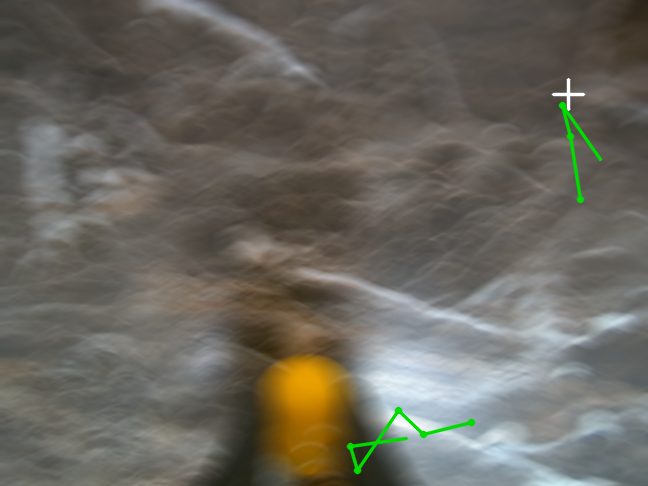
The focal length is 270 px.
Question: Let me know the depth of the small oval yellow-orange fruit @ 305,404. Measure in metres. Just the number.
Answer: 0.082

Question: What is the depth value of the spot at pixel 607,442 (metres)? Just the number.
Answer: 0.119

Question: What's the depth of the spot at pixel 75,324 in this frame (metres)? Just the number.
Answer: 0.091

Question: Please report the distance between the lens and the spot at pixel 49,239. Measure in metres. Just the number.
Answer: 0.087

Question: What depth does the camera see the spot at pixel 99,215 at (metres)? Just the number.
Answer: 0.088

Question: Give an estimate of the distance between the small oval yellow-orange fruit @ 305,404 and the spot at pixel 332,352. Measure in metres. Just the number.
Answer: 0.023

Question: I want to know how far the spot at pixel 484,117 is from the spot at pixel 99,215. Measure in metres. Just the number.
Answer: 0.136

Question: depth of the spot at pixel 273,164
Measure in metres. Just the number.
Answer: 0.092

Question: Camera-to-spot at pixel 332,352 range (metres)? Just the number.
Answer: 0.102

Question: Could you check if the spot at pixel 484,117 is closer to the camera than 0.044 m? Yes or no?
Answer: no

